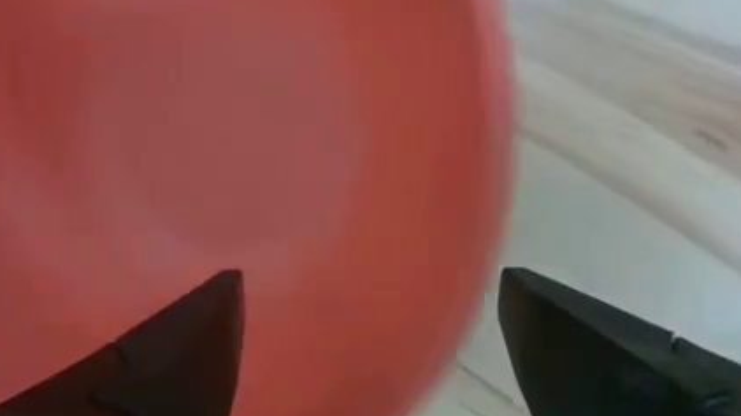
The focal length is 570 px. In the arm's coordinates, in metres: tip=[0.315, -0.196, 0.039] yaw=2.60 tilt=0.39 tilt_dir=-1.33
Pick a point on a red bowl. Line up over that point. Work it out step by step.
Red bowl: at (130, 81)
Spot straight below the gripper: (391, 263)
Offset right in the picture ≈ -0.076 m
Offset up in the picture ≈ 0.045 m
Picture right, in the arm's axes = (cos(yaw), sin(yaw)) = (cos(2.60), sin(2.60)) = (-0.857, 0.516)
Picture up, in the arm's axes = (-sin(yaw), cos(yaw)) = (-0.516, -0.857)
Move = offset right × picture right + offset up × picture up = -0.076 × (-0.857, 0.516) + 0.045 × (-0.516, -0.857) = (0.042, -0.078) m
New position = tip + move = (0.315, -0.196) + (0.042, -0.078) = (0.357, -0.274) m
Length of the move = √(0.042² + (-0.078)²) = 0.089 m
Lined up already (within 0.02 m)? 0.089 ≥ 0.02, so no
